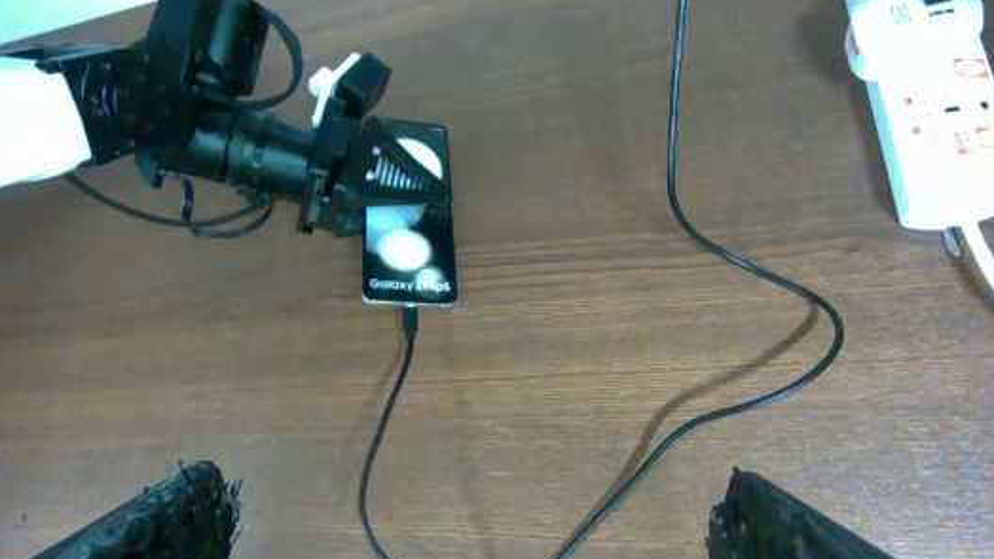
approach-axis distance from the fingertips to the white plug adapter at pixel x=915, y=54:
347 millimeters
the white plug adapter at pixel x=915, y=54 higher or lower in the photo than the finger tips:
Higher
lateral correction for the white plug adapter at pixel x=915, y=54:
Right
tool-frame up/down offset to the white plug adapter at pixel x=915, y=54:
Up: 37 millimeters
